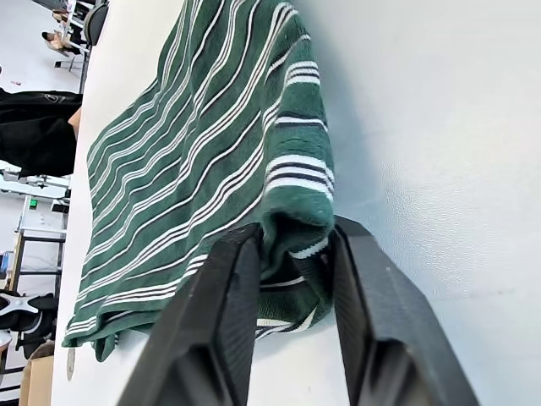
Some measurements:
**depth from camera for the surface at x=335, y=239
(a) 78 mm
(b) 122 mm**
(a) 78 mm

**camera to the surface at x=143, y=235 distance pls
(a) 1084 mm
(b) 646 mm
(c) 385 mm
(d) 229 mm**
(d) 229 mm

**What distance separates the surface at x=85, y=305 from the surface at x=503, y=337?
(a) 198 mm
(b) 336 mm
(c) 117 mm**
(b) 336 mm

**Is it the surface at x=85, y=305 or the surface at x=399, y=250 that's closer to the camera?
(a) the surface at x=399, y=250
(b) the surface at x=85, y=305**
(a) the surface at x=399, y=250

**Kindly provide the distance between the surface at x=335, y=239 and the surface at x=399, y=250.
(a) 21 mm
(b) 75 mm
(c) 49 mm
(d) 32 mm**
(d) 32 mm

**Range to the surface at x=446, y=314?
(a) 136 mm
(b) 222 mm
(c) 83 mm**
(c) 83 mm

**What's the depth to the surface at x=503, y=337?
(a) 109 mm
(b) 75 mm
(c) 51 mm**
(b) 75 mm

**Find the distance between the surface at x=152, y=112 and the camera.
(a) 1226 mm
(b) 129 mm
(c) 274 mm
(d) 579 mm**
(c) 274 mm

